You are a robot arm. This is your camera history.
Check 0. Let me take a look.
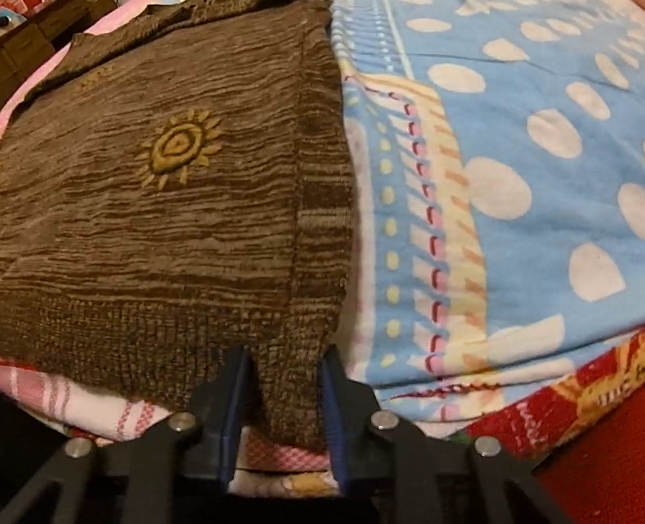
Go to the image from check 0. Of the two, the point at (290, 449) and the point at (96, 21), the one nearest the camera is the point at (290, 449).
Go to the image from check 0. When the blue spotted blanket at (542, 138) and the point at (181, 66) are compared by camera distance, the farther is the point at (181, 66).
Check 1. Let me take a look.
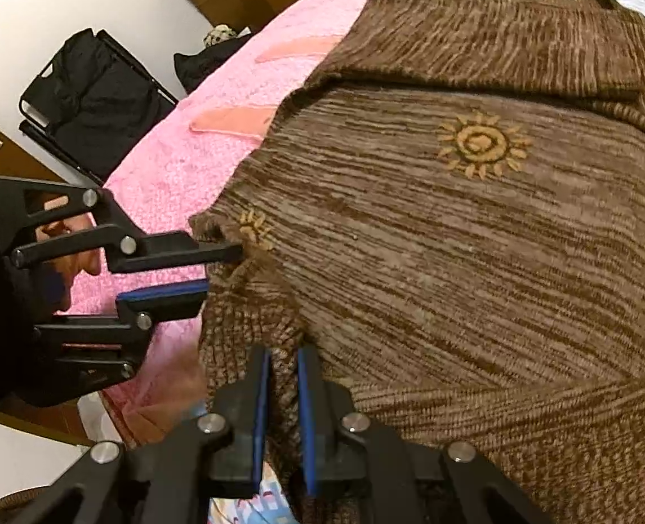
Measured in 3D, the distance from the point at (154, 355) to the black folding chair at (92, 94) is 57.7 in.
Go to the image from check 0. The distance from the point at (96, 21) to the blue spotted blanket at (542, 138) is 94.3 in.
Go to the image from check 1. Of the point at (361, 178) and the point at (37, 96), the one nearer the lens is the point at (361, 178).
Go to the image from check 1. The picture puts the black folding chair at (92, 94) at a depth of 43.2 in.
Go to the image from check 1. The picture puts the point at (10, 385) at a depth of 3.4 in.
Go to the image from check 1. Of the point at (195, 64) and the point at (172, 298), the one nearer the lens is the point at (172, 298).
